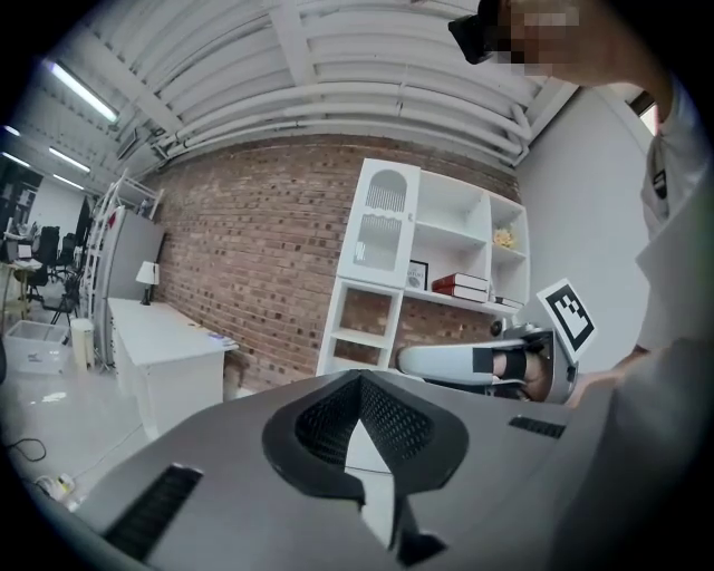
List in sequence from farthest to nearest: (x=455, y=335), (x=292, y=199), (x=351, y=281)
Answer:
(x=292, y=199), (x=455, y=335), (x=351, y=281)

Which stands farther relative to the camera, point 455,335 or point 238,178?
point 238,178

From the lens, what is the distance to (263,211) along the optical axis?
1115 millimetres

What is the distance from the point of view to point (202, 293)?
108.2 cm

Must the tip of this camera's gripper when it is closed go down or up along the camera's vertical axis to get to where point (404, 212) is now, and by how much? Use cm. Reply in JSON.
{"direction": "up", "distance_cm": 39.6}

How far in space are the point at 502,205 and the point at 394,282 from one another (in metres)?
0.84

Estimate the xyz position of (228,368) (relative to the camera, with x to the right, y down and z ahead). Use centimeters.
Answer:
(-97.8, 61.6, 100.9)

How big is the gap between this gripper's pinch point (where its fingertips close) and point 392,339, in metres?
0.62

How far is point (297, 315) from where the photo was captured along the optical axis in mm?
1026

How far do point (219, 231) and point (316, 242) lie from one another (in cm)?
89.7

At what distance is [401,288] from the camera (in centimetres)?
69.1

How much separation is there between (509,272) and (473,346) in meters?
1.07

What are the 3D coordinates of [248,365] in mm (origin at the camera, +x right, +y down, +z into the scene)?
(-779, 556, 1007)

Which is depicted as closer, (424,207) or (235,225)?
(424,207)

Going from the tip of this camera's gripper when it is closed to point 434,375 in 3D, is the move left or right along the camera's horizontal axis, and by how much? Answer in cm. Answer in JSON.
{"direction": "right", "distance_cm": 5.2}

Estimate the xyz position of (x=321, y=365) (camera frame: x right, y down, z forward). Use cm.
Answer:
(-15.8, 34.2, 68.7)

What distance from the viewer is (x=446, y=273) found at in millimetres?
918

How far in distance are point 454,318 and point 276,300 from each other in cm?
115.4

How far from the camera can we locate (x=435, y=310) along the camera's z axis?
3.211ft

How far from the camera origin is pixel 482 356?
10.5 cm

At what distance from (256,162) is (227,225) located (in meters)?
0.65

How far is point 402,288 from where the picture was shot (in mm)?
691

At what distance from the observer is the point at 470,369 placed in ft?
0.35

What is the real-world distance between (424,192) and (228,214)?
1503mm

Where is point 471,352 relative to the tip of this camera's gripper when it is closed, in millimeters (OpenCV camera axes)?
(79, -3, 0)

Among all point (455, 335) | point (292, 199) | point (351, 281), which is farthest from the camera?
point (292, 199)

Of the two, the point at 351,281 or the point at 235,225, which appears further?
the point at 235,225
